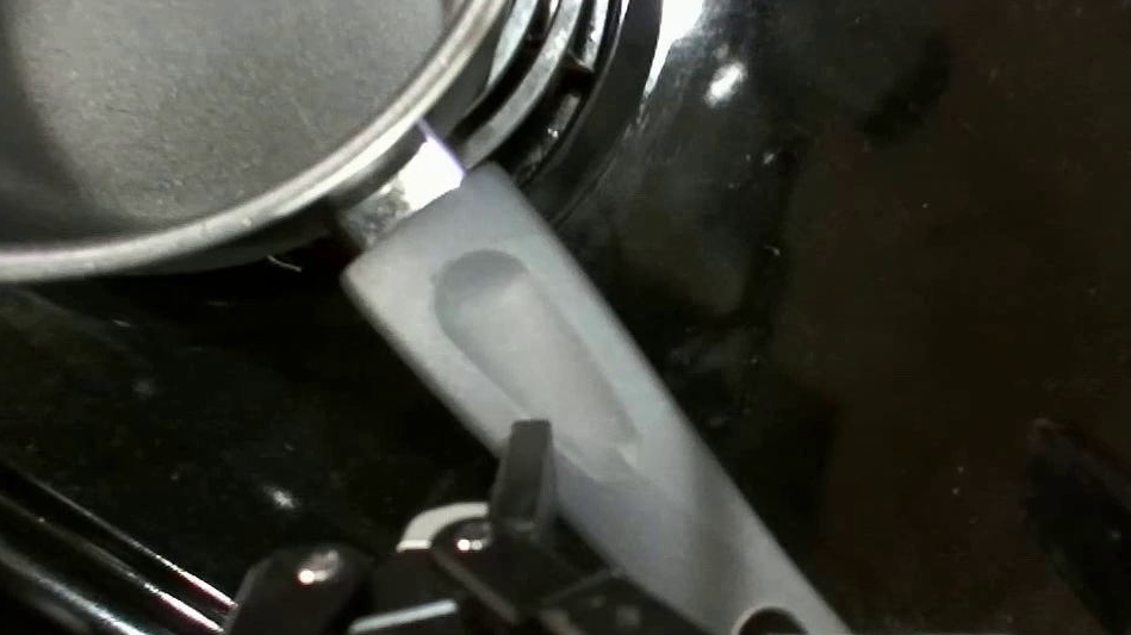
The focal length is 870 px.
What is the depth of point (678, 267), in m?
0.271
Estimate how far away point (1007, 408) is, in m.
0.291
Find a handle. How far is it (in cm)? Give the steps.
Location: (468, 286)
Endpoints: (413, 214), (736, 630)
Span in pixels = sqrt((736 - 413)^2 + (630 - 214)^2) = 527 px
Real span: about 10.6 cm
Depth = focal length * real span / span in pixels = 870 * 10.6 / 527 = 17.5 cm
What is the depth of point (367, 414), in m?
0.254
